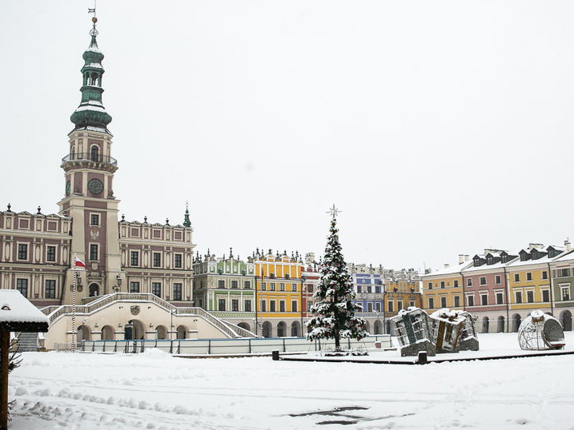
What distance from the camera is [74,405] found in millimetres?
13057

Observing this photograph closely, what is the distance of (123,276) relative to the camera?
61.8 metres

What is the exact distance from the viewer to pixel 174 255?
218 ft

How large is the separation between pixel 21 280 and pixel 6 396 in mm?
51395

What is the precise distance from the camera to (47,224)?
60391 millimetres

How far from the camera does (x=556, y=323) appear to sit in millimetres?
30400

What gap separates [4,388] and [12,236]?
51.8 metres

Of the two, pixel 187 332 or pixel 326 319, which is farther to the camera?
pixel 187 332

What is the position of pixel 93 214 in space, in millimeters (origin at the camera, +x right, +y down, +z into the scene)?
(-18834, 28, 62437)

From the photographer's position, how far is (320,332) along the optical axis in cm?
3600

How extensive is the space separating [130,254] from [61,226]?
23.4ft

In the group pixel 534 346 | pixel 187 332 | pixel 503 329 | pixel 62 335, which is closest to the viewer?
pixel 534 346

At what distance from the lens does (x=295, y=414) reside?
1121 centimetres

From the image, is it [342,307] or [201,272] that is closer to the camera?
[342,307]

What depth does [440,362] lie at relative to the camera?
23.2 metres

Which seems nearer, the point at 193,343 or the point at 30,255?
the point at 193,343

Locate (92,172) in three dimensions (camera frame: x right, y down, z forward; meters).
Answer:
(-18.97, -4.12, 62.78)

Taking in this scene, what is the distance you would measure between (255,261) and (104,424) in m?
64.6

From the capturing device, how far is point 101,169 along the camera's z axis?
63065 millimetres

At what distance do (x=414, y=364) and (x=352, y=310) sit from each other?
1392 centimetres

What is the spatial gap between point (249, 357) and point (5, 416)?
79.8 feet

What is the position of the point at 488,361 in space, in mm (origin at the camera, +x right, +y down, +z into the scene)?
(7600, 5544, 23049)

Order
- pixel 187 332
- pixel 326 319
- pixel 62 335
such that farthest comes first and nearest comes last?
pixel 187 332 > pixel 62 335 > pixel 326 319
